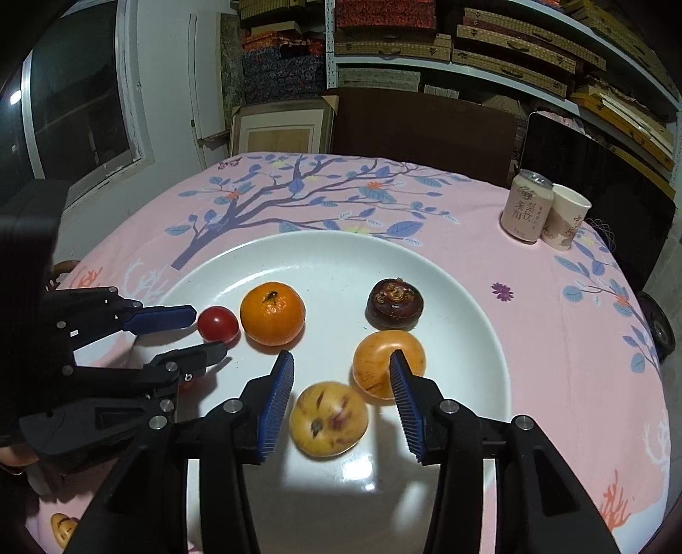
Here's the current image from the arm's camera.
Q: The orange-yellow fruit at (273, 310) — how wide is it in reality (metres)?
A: Just about 0.044 m.
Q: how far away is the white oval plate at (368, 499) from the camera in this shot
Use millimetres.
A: I'd estimate 111 mm.
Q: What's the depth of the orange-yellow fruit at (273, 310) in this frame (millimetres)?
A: Its depth is about 163 mm.
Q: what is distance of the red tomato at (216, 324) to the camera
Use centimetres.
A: I'd say 16.7 cm.
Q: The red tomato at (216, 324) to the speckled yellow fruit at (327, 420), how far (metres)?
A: Looks like 0.105 m.
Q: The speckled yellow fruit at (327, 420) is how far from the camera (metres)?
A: It's 0.110 m away.
